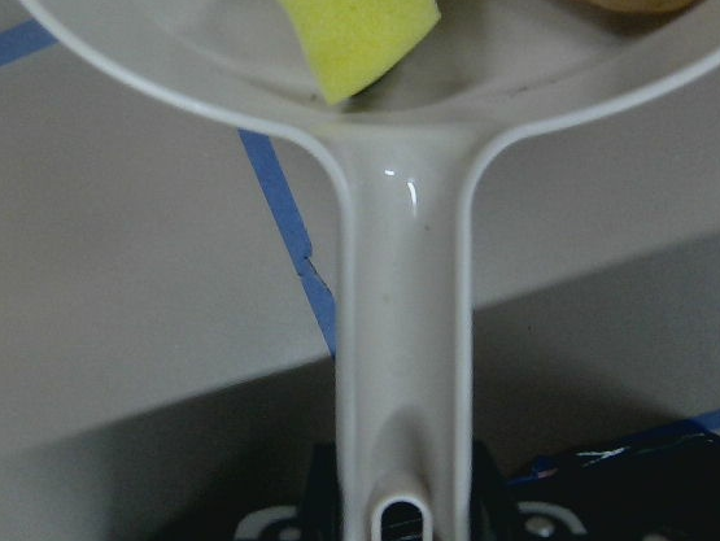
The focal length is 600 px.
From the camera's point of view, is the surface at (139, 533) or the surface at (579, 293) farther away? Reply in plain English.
I'd go with the surface at (139, 533).
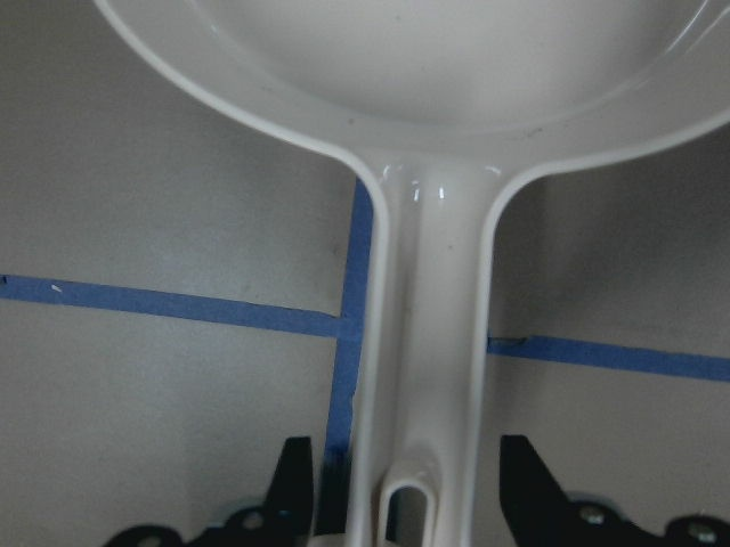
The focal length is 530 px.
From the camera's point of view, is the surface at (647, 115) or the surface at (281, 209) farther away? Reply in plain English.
I'd go with the surface at (281, 209).
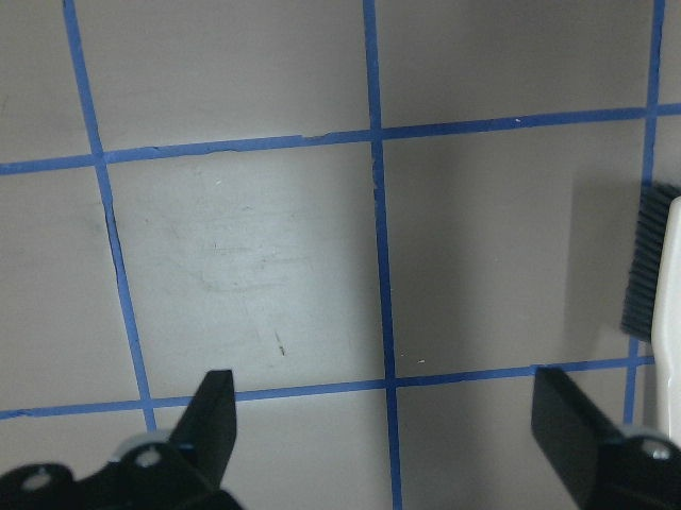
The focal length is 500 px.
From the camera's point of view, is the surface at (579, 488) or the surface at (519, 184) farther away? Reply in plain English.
I'd go with the surface at (519, 184).
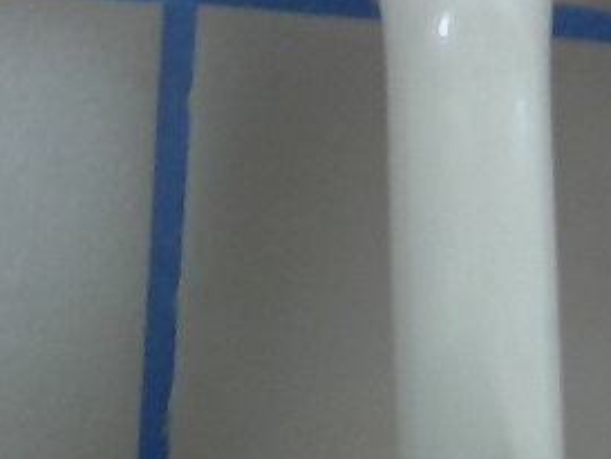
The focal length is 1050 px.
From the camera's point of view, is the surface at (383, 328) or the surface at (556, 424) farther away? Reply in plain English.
I'd go with the surface at (383, 328).
